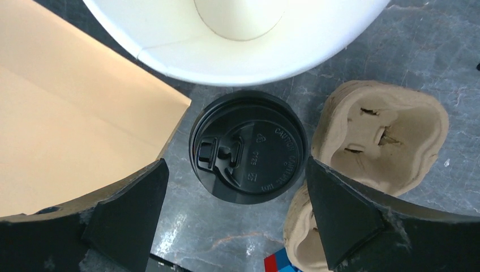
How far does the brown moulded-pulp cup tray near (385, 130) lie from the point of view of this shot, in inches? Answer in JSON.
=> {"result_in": 10.1}
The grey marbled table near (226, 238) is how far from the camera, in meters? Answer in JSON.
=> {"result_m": 0.348}
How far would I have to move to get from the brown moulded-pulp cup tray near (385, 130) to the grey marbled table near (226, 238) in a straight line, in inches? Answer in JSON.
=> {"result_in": 9.7}
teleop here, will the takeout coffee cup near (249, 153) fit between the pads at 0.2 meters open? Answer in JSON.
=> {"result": true}
